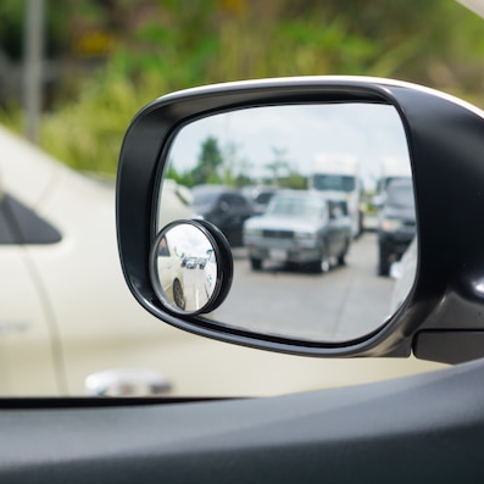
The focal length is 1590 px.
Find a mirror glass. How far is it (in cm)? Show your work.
Pixel: (302, 212)
Endpoints: (212, 117), (393, 310)
Size in the image = √((393 - 212)² + (310 - 117)²) = 265 px
Real size ≈ 14.5 cm
Depth = focal length × real size / size in the image = 1590 × 14.5 / 265 = 87.0 cm
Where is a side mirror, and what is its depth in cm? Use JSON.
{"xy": [326, 252], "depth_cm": 86.0}
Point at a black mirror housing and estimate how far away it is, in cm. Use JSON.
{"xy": [439, 187], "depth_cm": 79.5}
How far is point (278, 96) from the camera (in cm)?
85.0
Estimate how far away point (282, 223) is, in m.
0.871
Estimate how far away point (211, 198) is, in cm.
89.8
